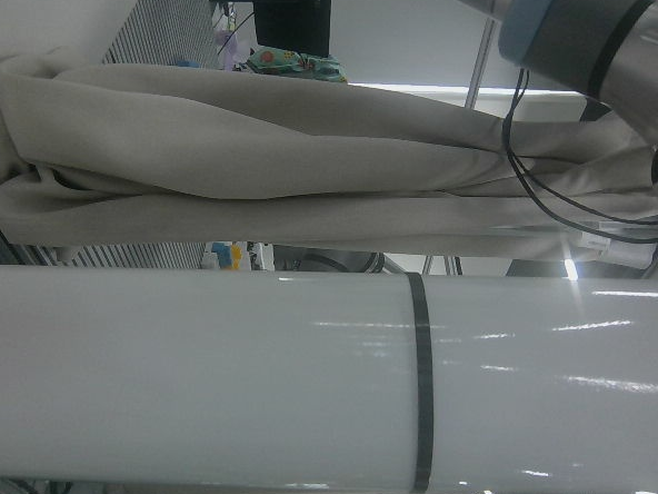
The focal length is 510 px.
Q: What's farther from the viewpoint: pixel (382,184) or pixel (589,486)?
A: Pixel (382,184).
Q: What's the distance from my viewpoint to pixel (596,167)? (Unit: millimetres)
A: Approximately 646 mm.
Q: How far is pixel (382,184) located from pixel (69,367)? (Unit: millimetres)
A: Approximately 457 mm.
Q: how far apart pixel (105,344) and pixel (596,167)
(Unit: millimetres)
A: Approximately 610 mm.
